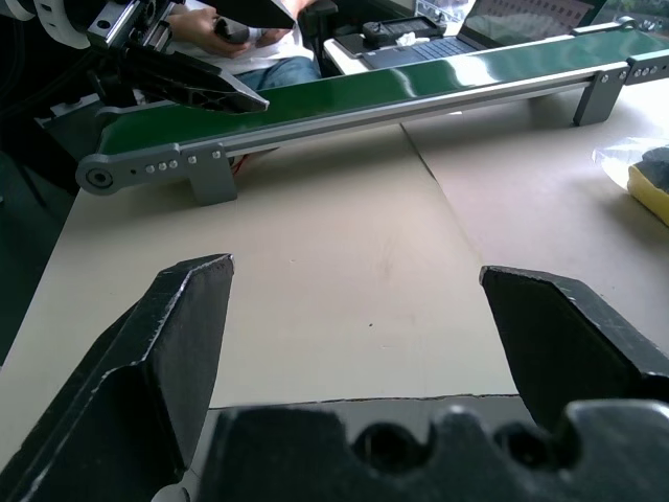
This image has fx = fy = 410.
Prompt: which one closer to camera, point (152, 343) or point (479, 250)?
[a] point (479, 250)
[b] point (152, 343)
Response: [b]

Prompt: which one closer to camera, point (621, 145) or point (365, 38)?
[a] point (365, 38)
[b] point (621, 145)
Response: [b]

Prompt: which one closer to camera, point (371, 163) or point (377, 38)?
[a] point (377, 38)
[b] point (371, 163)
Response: [b]

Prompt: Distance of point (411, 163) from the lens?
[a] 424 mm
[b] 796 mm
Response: [a]

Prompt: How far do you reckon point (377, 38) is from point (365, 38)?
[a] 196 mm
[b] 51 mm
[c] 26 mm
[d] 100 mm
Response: [b]

